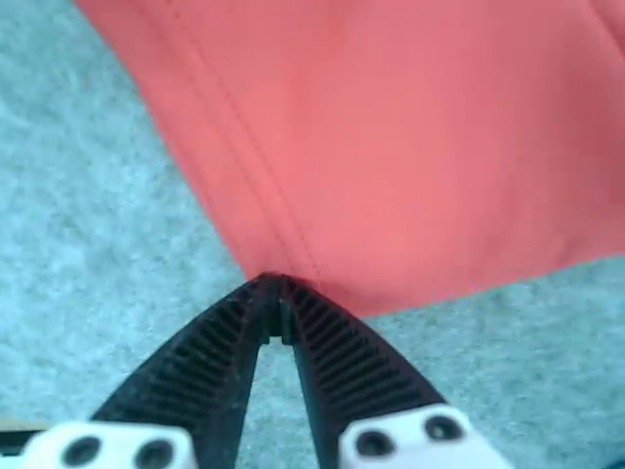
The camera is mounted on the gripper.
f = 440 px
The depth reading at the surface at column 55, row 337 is 0.13 meters.
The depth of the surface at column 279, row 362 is 0.14 meters.
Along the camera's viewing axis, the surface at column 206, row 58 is 0.10 meters out.
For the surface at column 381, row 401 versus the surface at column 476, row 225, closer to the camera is the surface at column 381, row 401.
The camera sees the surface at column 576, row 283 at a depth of 0.13 meters.
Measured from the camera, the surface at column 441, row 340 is 0.14 meters away.
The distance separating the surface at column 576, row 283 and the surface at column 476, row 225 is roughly 0.04 meters.
